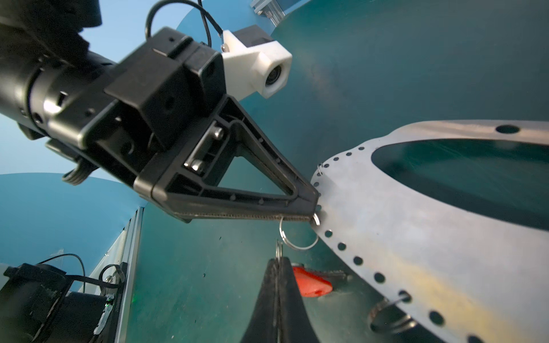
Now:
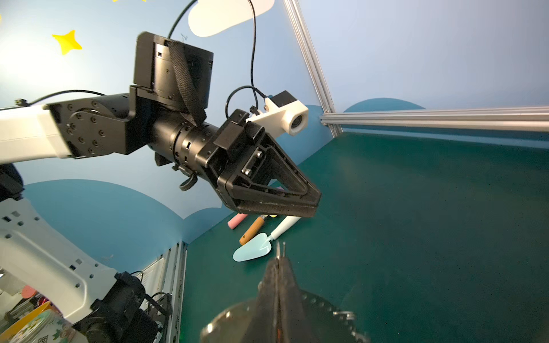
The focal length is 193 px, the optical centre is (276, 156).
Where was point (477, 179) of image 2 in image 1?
out of view
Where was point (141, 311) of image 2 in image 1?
[67, 296]
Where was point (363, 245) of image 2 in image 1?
[309, 116]
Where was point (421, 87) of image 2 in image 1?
out of view
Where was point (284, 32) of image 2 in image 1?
out of view
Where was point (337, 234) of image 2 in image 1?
[280, 120]
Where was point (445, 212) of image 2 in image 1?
[410, 19]
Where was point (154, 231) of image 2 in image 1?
[100, 209]
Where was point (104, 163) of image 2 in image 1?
out of view
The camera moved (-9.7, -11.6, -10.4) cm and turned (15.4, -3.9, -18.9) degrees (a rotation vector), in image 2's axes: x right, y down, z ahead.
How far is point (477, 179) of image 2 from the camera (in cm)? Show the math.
Same point in image 1: out of view, so can't triangulate
Estimated depth: about 35.3 cm
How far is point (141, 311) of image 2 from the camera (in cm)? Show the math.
Same point in image 1: (67, 296)
Lens distortion: small, but non-square pixels can throw off triangulation
Estimated depth: about 36.9 cm
